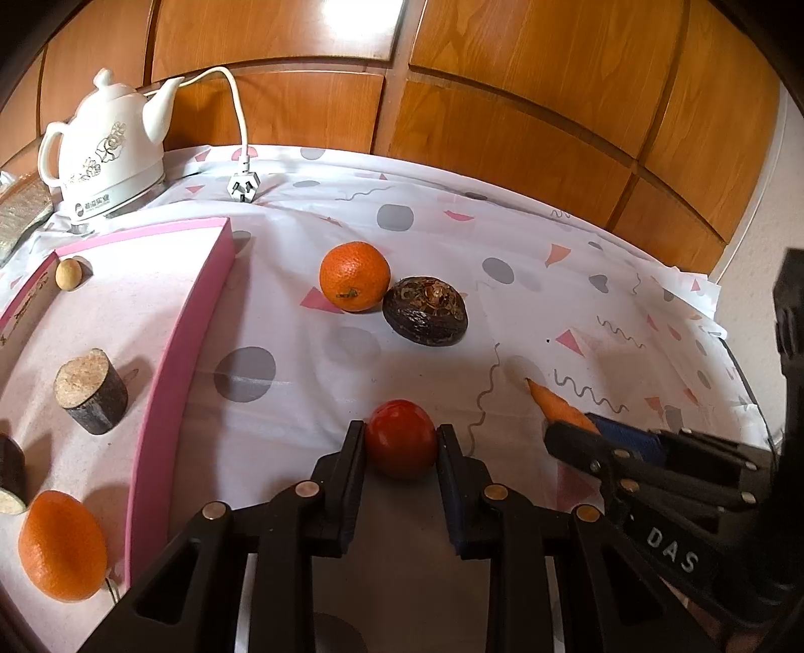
To end up at the pink tray at (176, 351), should the red tomato at (400, 438) be nudged left or right?
Left.
Is the red tomato at (400, 438) over 5 centimetres wide?
No.
